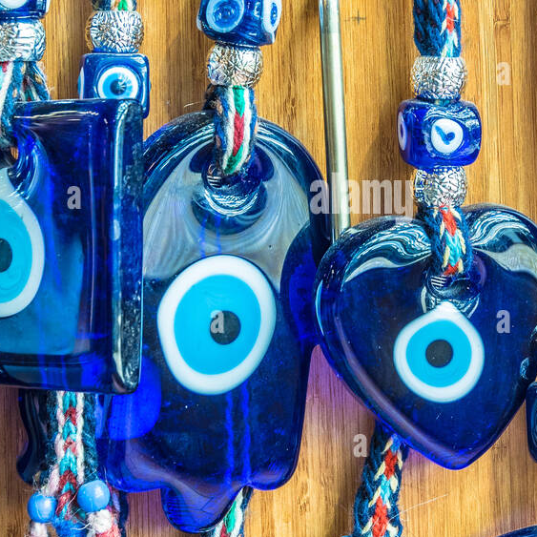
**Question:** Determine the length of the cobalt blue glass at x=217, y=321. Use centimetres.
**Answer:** 8.9cm

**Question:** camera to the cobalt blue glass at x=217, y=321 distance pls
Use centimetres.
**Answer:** 27.0cm

